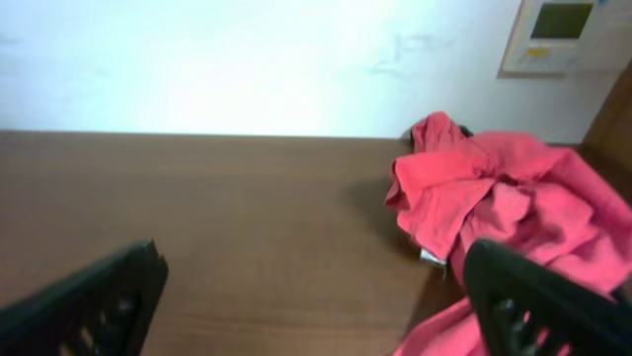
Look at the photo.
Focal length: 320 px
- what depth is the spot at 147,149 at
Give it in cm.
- around 58.7 cm
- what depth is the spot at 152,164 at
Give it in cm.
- around 54.4 cm
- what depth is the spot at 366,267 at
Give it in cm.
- around 36.8 cm
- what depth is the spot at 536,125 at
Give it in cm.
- around 62.0 cm
